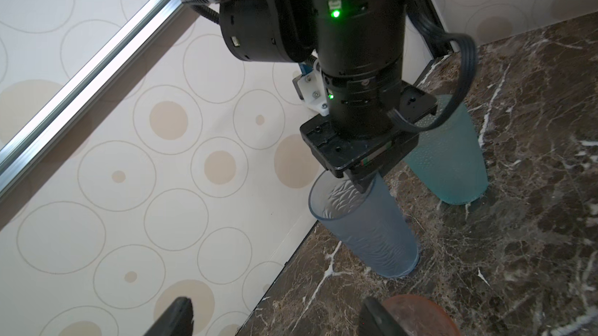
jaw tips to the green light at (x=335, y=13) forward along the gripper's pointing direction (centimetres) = 9.4
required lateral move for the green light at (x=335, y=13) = right
